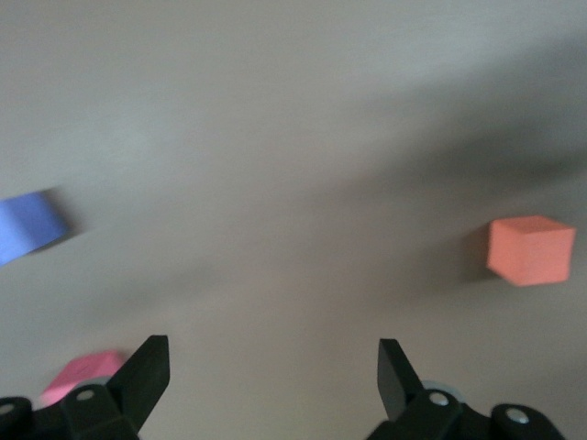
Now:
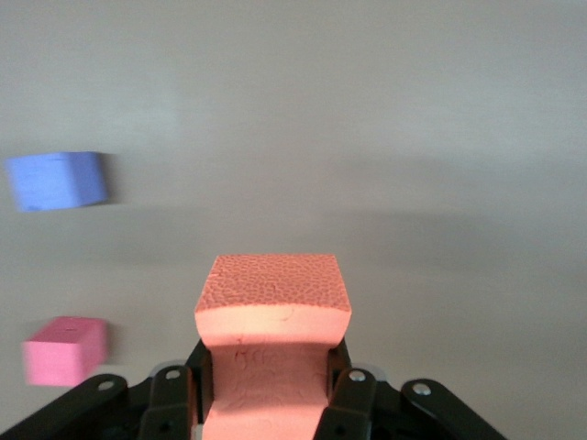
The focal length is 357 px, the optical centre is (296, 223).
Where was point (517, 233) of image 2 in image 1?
[497, 119]
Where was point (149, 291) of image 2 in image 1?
[144, 308]
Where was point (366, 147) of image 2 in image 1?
[301, 85]
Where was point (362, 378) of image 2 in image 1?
on the gripper
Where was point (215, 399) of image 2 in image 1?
moved
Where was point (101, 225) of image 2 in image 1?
[73, 260]
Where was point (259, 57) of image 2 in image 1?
[155, 32]
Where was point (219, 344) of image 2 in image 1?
moved
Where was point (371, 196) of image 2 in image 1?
[327, 135]
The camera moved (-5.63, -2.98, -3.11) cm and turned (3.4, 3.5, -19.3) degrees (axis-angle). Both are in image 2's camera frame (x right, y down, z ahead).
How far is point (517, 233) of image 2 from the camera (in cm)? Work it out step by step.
Same point in image 1: (497, 119)
Lens distortion: small
Corrected for the turn = (497, 119) rotated by (-3.4, -3.5, 19.3) degrees = (486, 209)
Parallax in x = 486 - 517 = -31 px
Pixels from centre = 486 - 296 = 190 px
Depth = (focal length * move right - pixels from centre * move ahead) / parallax = (357 * (-5.63) - 190 * (-3.11)) / (-31) = (-2009.91 - (-590.9)) / (-31) = -1419.01 / (-31) = 45.8 cm
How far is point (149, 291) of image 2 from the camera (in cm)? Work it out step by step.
Same point in image 1: (144, 308)
Lens distortion: small
Corrected for the turn = (144, 308) rotated by (-3.4, -3.5, 19.3) degrees = (92, 272)
Parallax in x = 92 - 149 = -57 px
Pixels from centre = 92 - 296 = -204 px
Depth = (focal length * move right - pixels from centre * move ahead) / parallax = (357 * (-5.63) - (-204) * (-3.11)) / (-57) = (-2009.91 - 634.44) / (-57) = -2644.35 / (-57) = 46.4 cm
